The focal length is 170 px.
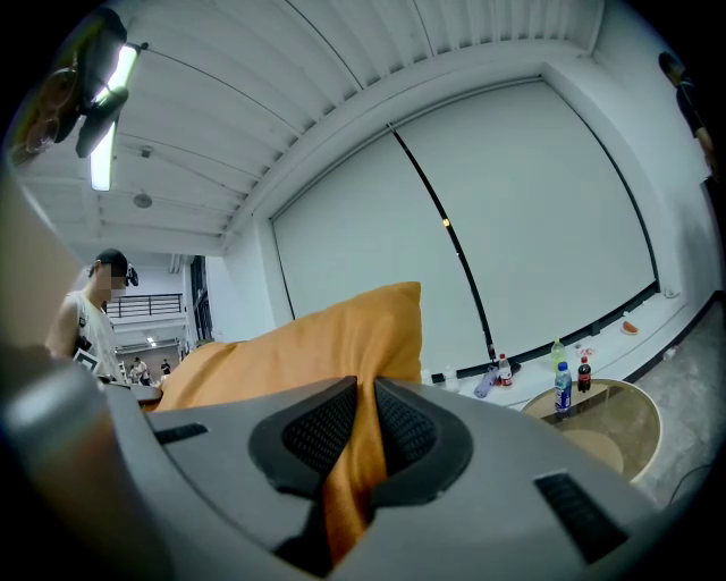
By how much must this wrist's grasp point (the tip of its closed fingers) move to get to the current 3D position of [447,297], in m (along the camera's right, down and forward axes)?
(0.562, -0.012, 0.999)

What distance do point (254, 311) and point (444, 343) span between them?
2000 millimetres

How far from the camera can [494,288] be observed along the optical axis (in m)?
0.954

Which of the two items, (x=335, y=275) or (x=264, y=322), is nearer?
(x=335, y=275)

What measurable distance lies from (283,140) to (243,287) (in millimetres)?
1771

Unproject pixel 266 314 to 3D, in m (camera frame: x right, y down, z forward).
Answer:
(-1.083, 0.249, 1.698)

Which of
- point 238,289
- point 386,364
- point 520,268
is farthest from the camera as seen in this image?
point 238,289

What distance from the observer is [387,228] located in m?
1.275

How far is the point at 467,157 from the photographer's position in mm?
949

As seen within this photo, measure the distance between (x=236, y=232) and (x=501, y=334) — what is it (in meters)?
3.117

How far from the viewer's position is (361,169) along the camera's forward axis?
1.350 metres

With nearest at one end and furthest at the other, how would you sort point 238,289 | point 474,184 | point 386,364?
point 386,364 < point 474,184 < point 238,289

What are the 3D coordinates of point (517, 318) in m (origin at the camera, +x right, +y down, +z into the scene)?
(0.973, 0.169, 0.884)

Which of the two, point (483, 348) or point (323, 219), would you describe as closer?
point (483, 348)

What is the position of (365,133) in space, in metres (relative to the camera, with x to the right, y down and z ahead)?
(-0.002, -1.442, 1.232)

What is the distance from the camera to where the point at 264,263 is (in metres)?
1.730

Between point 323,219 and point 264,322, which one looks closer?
point 323,219

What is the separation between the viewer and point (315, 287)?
1641 mm

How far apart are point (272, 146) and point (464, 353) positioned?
2.498 metres

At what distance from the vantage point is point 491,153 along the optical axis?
865 millimetres

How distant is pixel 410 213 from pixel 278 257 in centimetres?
155.5

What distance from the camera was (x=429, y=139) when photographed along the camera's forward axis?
105.9 cm

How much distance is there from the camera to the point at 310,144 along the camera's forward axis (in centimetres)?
125.3

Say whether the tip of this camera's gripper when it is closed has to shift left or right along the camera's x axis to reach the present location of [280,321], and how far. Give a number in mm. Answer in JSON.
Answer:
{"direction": "left", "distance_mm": 890}

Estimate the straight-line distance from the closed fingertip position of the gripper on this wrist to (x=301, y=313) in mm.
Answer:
1799

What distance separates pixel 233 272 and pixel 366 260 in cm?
204.7

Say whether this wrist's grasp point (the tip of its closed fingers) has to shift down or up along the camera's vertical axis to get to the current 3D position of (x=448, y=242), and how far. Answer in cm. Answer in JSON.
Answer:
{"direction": "up", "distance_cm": 39.1}
